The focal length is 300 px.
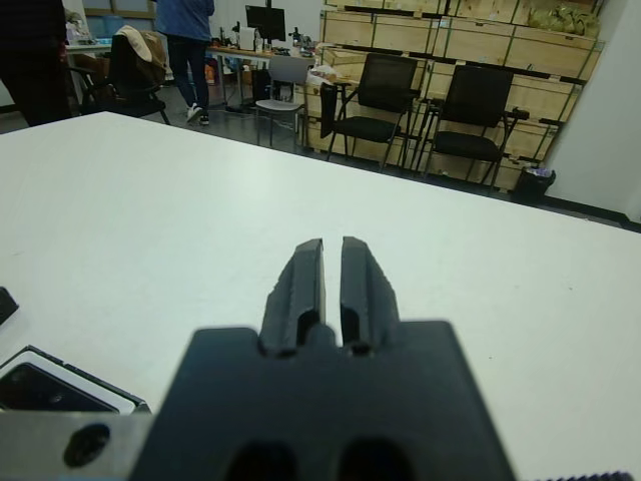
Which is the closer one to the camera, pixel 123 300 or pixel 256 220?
pixel 123 300

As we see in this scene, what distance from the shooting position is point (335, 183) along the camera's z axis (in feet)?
1.745

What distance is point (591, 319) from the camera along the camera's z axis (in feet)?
1.016

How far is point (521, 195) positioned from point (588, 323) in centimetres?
245.5

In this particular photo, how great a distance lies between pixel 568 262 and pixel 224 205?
0.481 m

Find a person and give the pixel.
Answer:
(185, 39)

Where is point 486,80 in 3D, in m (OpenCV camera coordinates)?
(1.104, -1.252, 2.094)

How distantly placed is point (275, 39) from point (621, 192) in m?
3.712

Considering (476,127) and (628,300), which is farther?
(476,127)

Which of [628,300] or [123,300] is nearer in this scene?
[123,300]

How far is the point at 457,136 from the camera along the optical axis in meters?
2.192

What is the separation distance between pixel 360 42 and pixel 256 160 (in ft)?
8.789

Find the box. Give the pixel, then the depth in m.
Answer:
(50, 386), 0.186 m

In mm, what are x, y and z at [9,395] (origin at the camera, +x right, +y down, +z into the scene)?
(-202, 87, 177)

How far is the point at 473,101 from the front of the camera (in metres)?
2.149

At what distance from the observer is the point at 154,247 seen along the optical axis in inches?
13.55

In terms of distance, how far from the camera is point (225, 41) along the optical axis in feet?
11.832

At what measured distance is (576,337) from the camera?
288 millimetres

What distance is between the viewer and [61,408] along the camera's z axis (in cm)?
17.6
